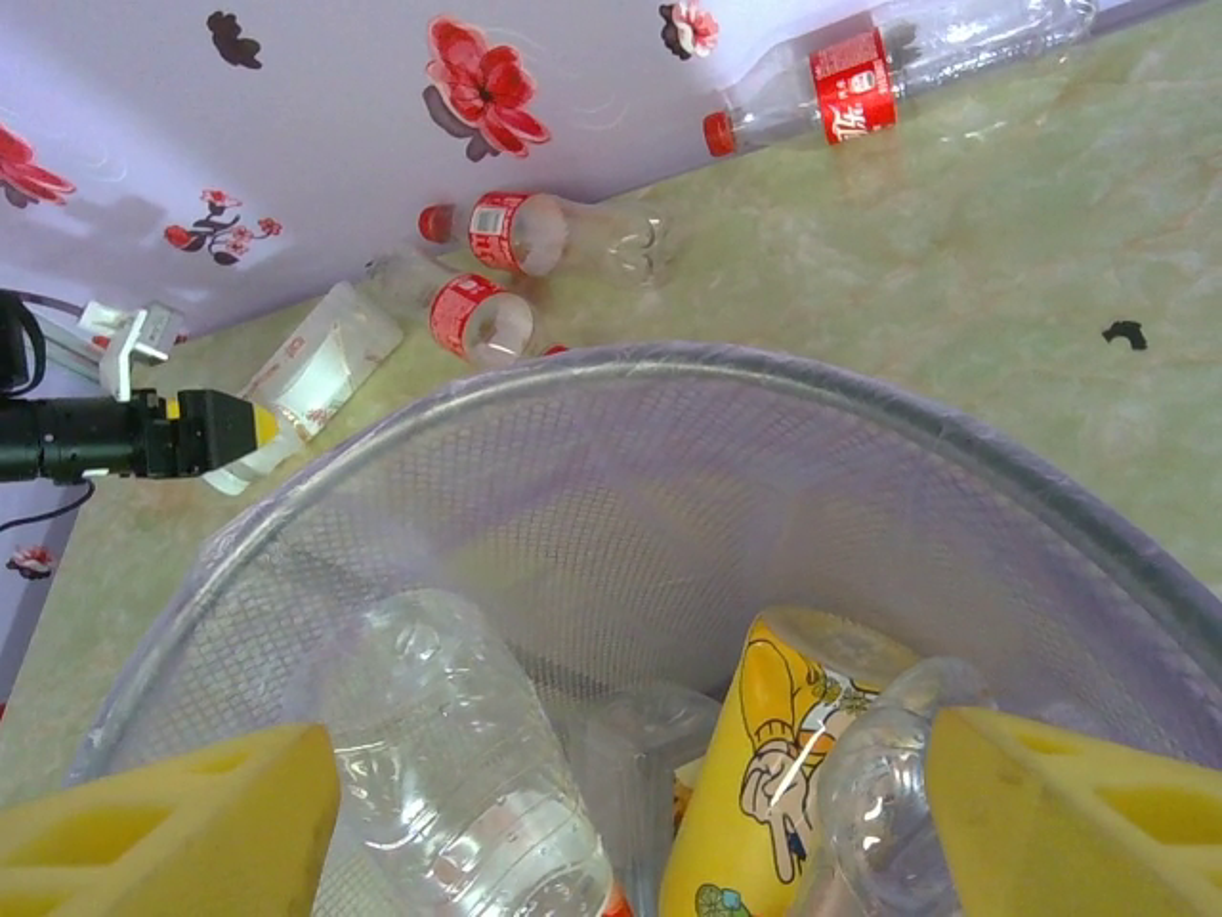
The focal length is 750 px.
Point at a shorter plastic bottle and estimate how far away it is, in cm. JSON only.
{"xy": [482, 323], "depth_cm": 53.1}
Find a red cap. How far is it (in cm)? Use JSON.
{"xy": [718, 132], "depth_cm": 52.4}
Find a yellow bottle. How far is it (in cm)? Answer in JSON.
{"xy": [812, 667], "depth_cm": 23.3}
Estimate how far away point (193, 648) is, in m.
0.194
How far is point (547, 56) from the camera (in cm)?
52.4
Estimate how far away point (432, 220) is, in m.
0.636
